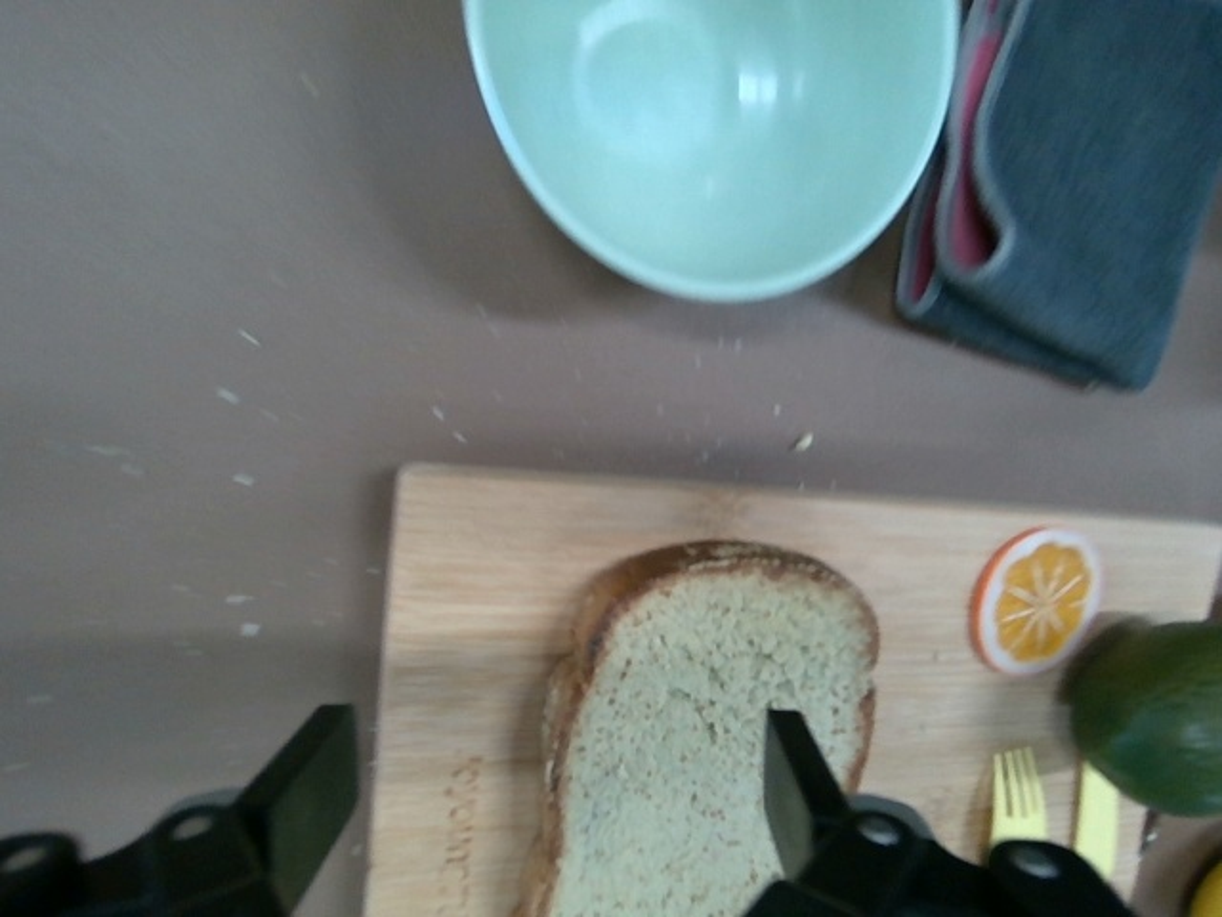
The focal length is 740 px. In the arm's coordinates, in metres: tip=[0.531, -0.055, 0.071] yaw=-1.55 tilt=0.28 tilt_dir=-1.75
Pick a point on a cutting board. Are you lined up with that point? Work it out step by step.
Cutting board: at (459, 631)
Going straight down, the gripper lands at: (521, 627)
Error right in the picture ~ -0.018 m
Error up in the picture ~ 0.001 m
Picture right, in the arm's axes = (cos(yaw), sin(yaw)) = (cos(-1.55), sin(-1.55)) = (0.021, -1.000)
Picture up, in the arm's axes = (-sin(yaw), cos(yaw)) = (1.000, 0.021)
Move = error right * picture right + error up * picture up = -0.018 * (0.021, -1.000) + 0.001 * (1.000, 0.021) = (0.001, 0.018) m
Goal = tip + move = (0.531, -0.055) + (0.001, 0.018) = (0.532, -0.037) m
Distance to move = sqrt(0.001**2 + 0.018**2) = 0.018 m
Lined up (within 0.02 m)? 0.018 < 0.02, so yes
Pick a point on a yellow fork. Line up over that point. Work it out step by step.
Yellow fork: at (1018, 807)
Going straight down, the gripper lands at: (521, 627)
Error right in the picture ~ 0.189 m
Error up in the picture ~ -0.097 m
Picture right, in the arm's axes = (cos(yaw), sin(yaw)) = (cos(-1.55), sin(-1.55)) = (0.021, -1.000)
Picture up, in the arm's axes = (-sin(yaw), cos(yaw)) = (1.000, 0.021)
Move = error right * picture right + error up * picture up = 0.189 * (0.021, -1.000) + (-0.097) * (1.000, 0.021) = (-0.093, -0.191) m
Goal = tip + move = (0.531, -0.055) + (-0.093, -0.191) = (0.438, -0.246) m
Distance to move = sqrt((-0.093)**2 + (-0.191)**2) = 0.212 m
Lined up before the move (within 0.02 m)? 0.212 >= 0.02, so no
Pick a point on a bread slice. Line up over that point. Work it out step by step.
Bread slice: at (716, 726)
Going straight down, the gripper lands at: (521, 627)
Error right in the picture ~ 0.058 m
Error up in the picture ~ -0.036 m
Picture right, in the arm's axes = (cos(yaw), sin(yaw)) = (cos(-1.55), sin(-1.55)) = (0.021, -1.000)
Picture up, in the arm's axes = (-sin(yaw), cos(yaw)) = (1.000, 0.021)
Move = error right * picture right + error up * picture up = 0.058 * (0.021, -1.000) + (-0.036) * (1.000, 0.021) = (-0.035, -0.059) m
Goal = tip + move = (0.531, -0.055) + (-0.035, -0.059) = (0.496, -0.114) m
Distance to move = sqrt((-0.035)**2 + (-0.059)**2) = 0.069 m
Lined up before the move (within 0.02 m)? 0.069 >= 0.02, so no
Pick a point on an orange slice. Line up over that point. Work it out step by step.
Orange slice: at (1035, 598)
Going straight down, the gripper lands at: (521, 627)
Error right in the picture ~ 0.192 m
Error up in the picture ~ -0.013 m, after correcting for the viewing angle (in raw pixels, the point is above the landing spot)
Picture right, in the arm's axes = (cos(yaw), sin(yaw)) = (cos(-1.55), sin(-1.55)) = (0.021, -1.000)
Picture up, in the arm's axes = (-sin(yaw), cos(yaw)) = (1.000, 0.021)
Move = error right * picture right + error up * picture up = 0.192 * (0.021, -1.000) + (-0.013) * (1.000, 0.021) = (-0.009, -0.192) m
Goal = tip + move = (0.531, -0.055) + (-0.009, -0.192) = (0.522, -0.247) m
Distance to move = sqrt((-0.009)**2 + (-0.192)**2) = 0.192 m
Lined up before the move (within 0.02 m)? 0.192 >= 0.02, so no
